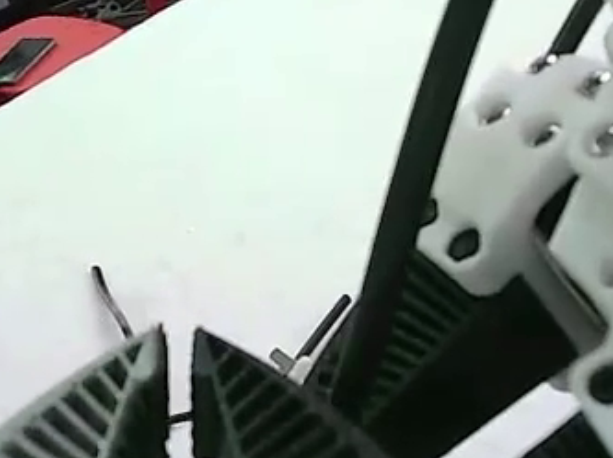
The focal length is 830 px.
(1) distance from point [172, 274] to point [89, 298]? In cm, please. Return JSON.
Solution: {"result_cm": 4.4}
(2) Between point [172, 274] and point [444, 361], what's closest to the camera? Return JSON.
Solution: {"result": "point [444, 361]"}
(3) camera to point [89, 298] distance pls
In cm, please. Return JSON.
Solution: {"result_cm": 41.3}
